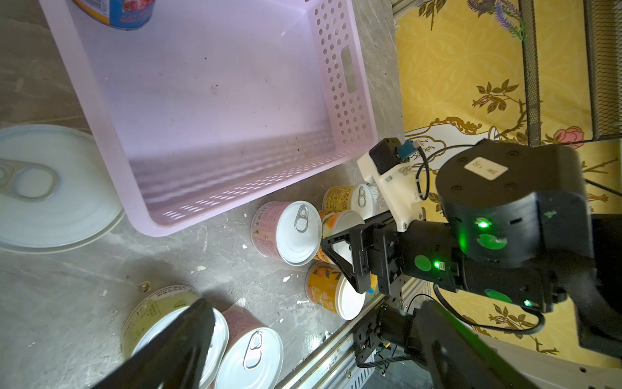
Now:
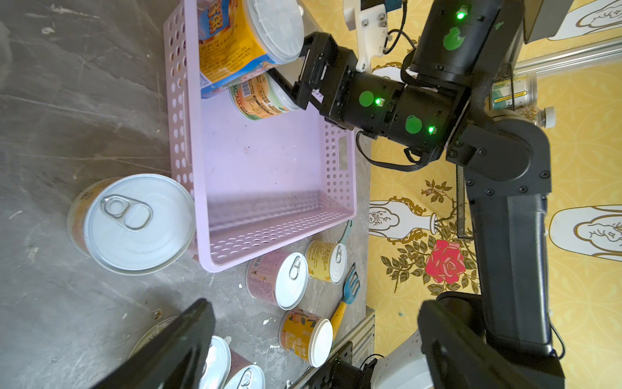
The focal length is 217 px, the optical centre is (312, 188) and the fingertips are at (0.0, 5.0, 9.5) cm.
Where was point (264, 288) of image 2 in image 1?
[268, 246]
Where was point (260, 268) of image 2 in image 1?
[261, 226]
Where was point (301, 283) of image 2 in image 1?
[314, 234]
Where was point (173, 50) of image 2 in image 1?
out of view
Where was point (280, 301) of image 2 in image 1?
[286, 258]
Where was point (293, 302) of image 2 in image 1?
[307, 256]
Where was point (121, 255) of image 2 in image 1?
[34, 233]
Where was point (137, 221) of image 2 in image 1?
[37, 188]
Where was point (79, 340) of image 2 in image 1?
[56, 322]
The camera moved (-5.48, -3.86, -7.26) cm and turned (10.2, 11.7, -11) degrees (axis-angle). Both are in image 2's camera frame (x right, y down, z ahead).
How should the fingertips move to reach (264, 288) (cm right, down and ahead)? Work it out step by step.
Same point in image 1: (268, 246)
Lens distortion: small
With the camera's turn undone = (268, 246) rotated by (-10.2, -11.7, 11) degrees = (198, 280)
Parallax in x = 198 - 264 = -66 px
Pixels from centre = 198 - 312 = -114 px
Depth = (focal length × move right - pixels from centre × move ahead) / parallax = (217 × (-5.48) - (-114) × (-7.26)) / (-66) = (-1189.16 - 827.64) / (-66) = -2016.8 / (-66) = 30.6 cm
Right of the camera ≈ -6.8 cm
Down from the camera ≈ 13.1 cm
From the fingertips = (right, down, depth) - fingertips = (-6.8, 13.1, 30.6) - (0.0, 5.0, 9.5) = (-6.8, 8.1, 21.1) cm
Between the fingers? no
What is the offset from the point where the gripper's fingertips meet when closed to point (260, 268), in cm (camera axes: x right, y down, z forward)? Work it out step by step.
Same point in image 1: (261, 226)
Lens distortion: small
With the camera's turn undone = (261, 226) rotated by (-10.2, -11.7, 11) degrees = (196, 256)
Parallax in x = 196 - 260 = -64 px
Pixels from centre = 196 - 312 = -116 px
Depth = (focal length × move right - pixels from centre × move ahead) / parallax = (217 × (-5.48) - (-116) × (-7.26)) / (-64) = (-1189.16 - 842.16) / (-64) = -2031.32 / (-64) = 31.7 cm
Right of the camera ≈ -7.6 cm
Down from the camera ≈ 10.9 cm
From the fingertips = (right, down, depth) - fingertips = (-7.6, 10.9, 31.7) - (0.0, 5.0, 9.5) = (-7.6, 5.9, 22.2) cm
Between the fingers? no
